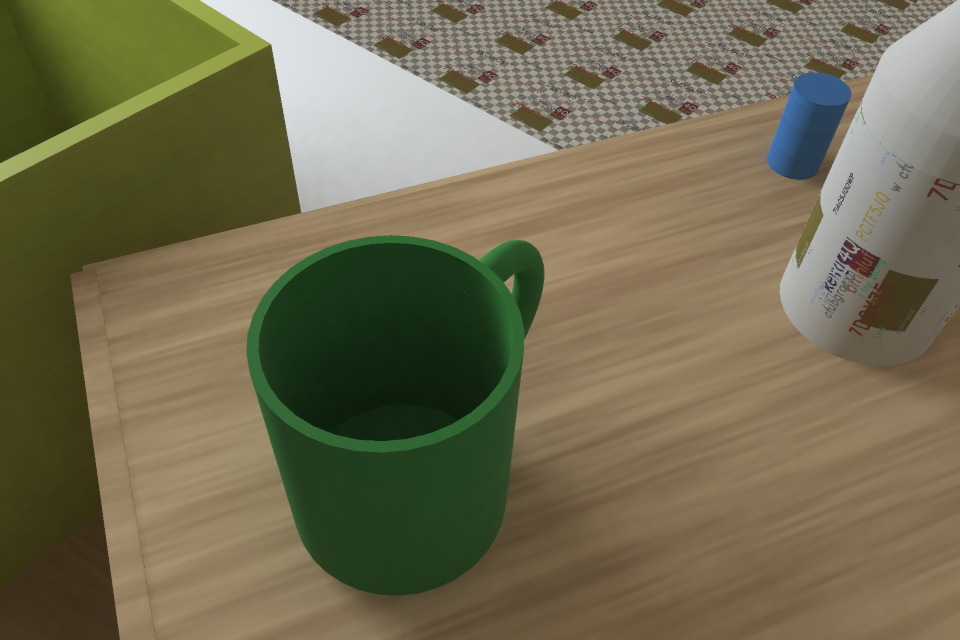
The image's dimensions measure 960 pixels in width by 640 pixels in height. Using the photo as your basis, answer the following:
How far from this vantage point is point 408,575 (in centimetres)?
24.9

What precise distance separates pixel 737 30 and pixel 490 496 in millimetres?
2437

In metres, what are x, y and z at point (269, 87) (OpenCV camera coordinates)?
(-0.099, -0.109, 0.398)

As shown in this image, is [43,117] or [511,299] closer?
[511,299]

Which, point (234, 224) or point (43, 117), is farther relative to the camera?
point (43, 117)

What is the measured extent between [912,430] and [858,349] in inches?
1.35

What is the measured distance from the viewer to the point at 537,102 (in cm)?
215.5

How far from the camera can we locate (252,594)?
258 millimetres

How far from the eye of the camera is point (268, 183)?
0.433 m

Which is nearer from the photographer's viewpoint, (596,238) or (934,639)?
(934,639)

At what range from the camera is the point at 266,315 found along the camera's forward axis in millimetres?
220

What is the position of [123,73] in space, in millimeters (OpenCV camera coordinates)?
(-209, -145, 498)

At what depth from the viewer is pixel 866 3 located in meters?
2.515

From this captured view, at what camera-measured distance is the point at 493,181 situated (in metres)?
0.382

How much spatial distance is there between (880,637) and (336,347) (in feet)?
0.613

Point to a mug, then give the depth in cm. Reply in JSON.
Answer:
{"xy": [395, 377], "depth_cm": 28.6}

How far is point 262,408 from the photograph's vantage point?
0.210 metres

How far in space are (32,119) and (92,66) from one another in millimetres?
140
